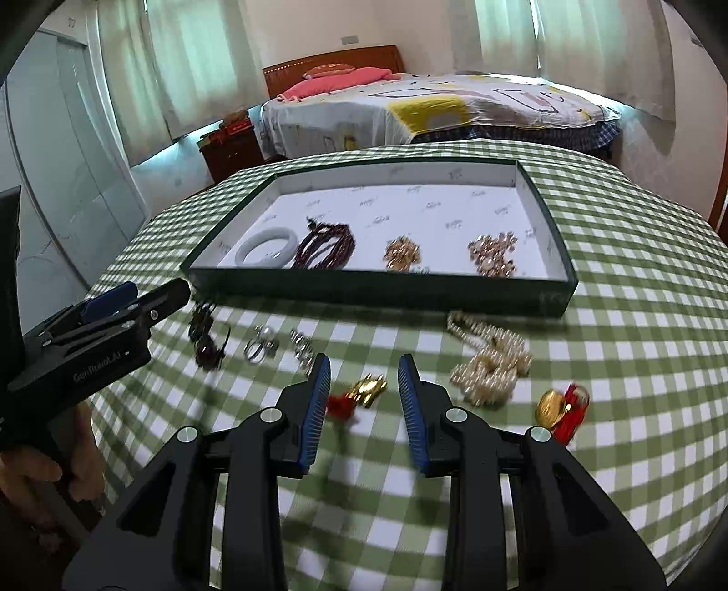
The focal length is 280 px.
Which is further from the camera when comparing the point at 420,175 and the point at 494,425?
the point at 420,175

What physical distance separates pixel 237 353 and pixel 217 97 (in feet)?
8.31

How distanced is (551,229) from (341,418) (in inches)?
7.99

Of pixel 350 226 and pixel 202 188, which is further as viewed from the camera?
pixel 202 188

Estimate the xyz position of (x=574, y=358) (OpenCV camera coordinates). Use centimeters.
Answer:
(13.3, 4.1, 13.8)

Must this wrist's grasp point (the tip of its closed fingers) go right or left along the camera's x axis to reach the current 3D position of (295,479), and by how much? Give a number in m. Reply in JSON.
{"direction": "left", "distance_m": 0.037}

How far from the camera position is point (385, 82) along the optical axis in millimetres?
1538

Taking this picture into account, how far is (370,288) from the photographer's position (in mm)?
184

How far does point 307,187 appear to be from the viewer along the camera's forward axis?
0.37 meters

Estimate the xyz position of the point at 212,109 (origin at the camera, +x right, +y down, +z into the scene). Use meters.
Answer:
(-1.278, -1.554, 1.732)

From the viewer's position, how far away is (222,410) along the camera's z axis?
0.521 feet

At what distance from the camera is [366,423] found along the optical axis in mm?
142

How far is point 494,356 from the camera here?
0.465ft

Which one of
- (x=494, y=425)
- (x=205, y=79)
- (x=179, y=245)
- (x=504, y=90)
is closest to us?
(x=494, y=425)

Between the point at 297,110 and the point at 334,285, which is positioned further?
the point at 297,110

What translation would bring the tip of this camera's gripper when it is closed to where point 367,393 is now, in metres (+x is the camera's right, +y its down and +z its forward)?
(0.001, 0.019, 0.021)

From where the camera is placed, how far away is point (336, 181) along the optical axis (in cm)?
35.5

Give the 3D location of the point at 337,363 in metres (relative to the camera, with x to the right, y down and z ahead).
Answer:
(-0.017, 0.044, 0.173)

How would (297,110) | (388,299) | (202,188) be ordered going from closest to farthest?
(388,299) → (297,110) → (202,188)

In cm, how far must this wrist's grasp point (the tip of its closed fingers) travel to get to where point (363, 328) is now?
6.1

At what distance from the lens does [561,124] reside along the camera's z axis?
2.308ft

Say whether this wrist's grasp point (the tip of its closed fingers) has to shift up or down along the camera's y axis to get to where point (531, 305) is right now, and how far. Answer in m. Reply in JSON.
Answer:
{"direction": "up", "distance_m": 0.029}

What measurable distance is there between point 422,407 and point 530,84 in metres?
1.83

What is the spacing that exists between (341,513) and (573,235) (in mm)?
295

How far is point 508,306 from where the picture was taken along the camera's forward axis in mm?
164

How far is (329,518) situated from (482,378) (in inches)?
4.22

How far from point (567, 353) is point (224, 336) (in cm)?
25.2
